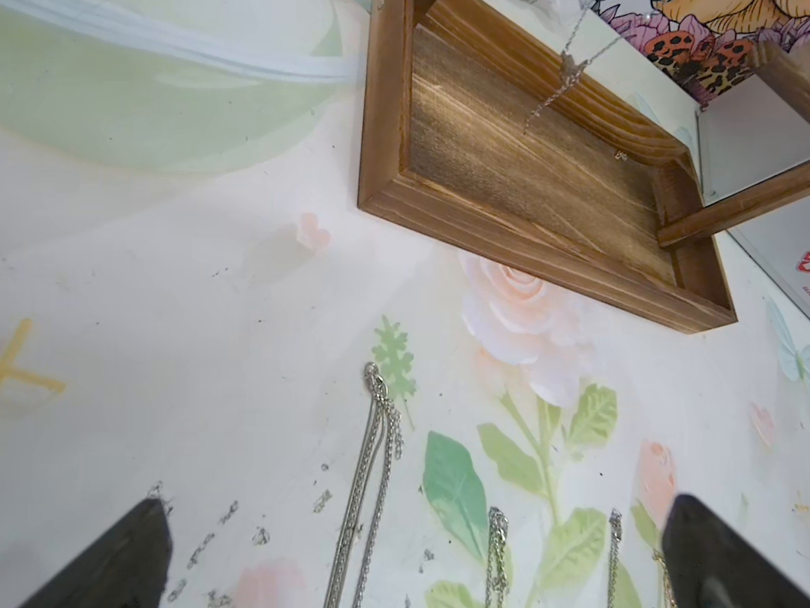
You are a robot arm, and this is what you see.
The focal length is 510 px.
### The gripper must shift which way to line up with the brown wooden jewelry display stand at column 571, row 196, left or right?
right

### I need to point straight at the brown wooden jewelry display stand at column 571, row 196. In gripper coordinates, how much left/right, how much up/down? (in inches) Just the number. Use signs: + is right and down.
[4.2, 1.9]

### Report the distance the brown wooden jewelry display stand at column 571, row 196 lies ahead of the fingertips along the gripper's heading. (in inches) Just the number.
11.0

